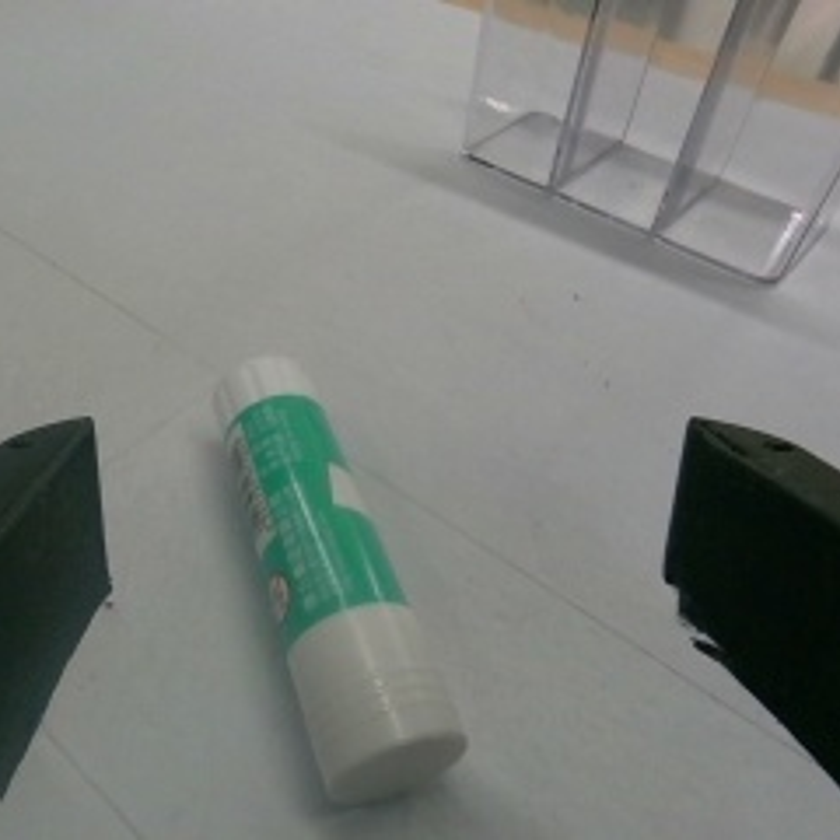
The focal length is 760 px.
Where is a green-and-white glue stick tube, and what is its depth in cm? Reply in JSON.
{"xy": [386, 740], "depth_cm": 12.5}
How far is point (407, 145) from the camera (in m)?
0.315
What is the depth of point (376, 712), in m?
0.128
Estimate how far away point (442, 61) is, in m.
0.377
